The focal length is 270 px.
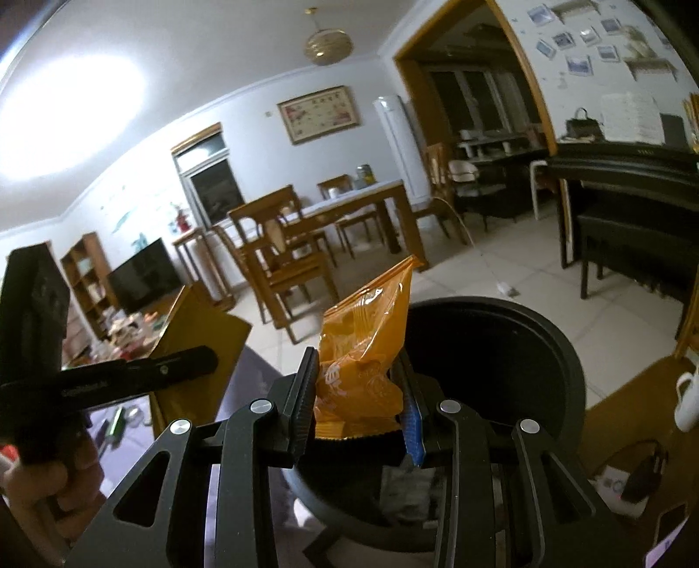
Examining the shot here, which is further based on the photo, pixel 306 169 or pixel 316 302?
pixel 306 169

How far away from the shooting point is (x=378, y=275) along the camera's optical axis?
248.6 centimetres

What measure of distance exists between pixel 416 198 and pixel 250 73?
276.0 centimetres

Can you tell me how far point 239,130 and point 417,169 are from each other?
2.393 metres

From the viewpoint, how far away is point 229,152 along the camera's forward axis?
296.7 centimetres

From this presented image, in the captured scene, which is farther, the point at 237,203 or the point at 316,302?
the point at 237,203

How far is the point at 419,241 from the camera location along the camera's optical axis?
7.161 feet

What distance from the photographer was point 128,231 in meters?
2.818

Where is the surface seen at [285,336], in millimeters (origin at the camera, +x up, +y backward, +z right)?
(-343, -2038, -517)

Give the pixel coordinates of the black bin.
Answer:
(546, 345)

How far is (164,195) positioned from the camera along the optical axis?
9.410ft

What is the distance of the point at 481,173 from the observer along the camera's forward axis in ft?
7.727

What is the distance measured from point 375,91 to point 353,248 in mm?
2324

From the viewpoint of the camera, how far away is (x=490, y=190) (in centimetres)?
238.7

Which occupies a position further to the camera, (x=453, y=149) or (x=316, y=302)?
(x=453, y=149)

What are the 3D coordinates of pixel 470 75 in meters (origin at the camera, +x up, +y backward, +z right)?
(3.557, -3.057, 1.950)

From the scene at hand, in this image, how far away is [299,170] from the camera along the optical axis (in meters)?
3.257

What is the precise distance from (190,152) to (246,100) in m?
1.022
